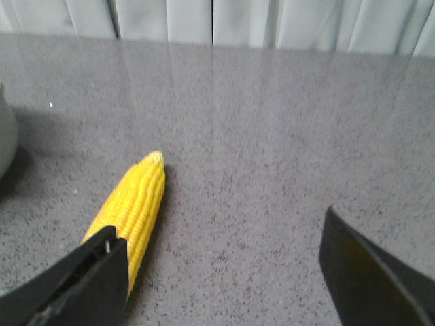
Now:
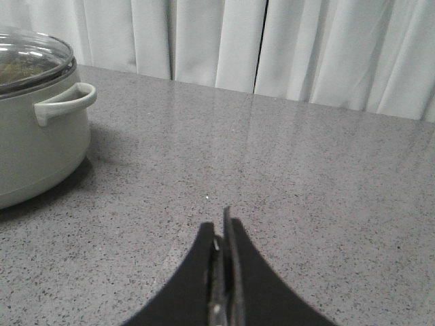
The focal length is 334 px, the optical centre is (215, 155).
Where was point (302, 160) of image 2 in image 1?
[270, 121]
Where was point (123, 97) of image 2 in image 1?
[61, 68]
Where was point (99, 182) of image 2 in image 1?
[37, 183]
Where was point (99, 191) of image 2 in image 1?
[38, 194]
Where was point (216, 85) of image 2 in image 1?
[169, 40]
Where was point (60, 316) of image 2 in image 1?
out of view
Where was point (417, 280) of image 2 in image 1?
[403, 249]
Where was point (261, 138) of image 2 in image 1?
[224, 99]
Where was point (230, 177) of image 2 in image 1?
[191, 154]
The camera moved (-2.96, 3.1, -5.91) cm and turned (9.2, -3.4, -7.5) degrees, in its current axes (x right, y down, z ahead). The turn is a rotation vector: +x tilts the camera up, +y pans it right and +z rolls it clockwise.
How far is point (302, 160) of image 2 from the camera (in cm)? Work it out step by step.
Same point in image 1: (270, 121)
Lens distortion: small
Corrected for the turn = (270, 121) rotated by (-9.2, 3.4, 7.5) degrees = (291, 183)
Shift in y = 183 − 160 = 23 px
Pixels from centre = 183 − 155 = 28 px
Depth = (focal length × move down − pixels from centre × move ahead) / shift = (334 × 3.1 − 28 × (-5.91)) / 23 = (1035.4 − (-165.48)) / 23 = 1200.88 / 23 = 52.2 cm
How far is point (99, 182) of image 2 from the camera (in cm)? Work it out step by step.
Same point in image 1: (37, 183)
Lens distortion: small
Corrected for the turn = (37, 183) rotated by (-9.2, 3.4, 7.5) degrees = (53, 214)
Shift in x = 53 − 99 = -46 px
Pixels from centre = 53 − 215 = -162 px
Depth = (focal length × move right − pixels from centre × move ahead) / shift = (334 × (-2.96) − (-162) × (-5.91)) / (-46) = (-988.64 − 957.42) / (-46) = -1946.06 / (-46) = 42.3 cm
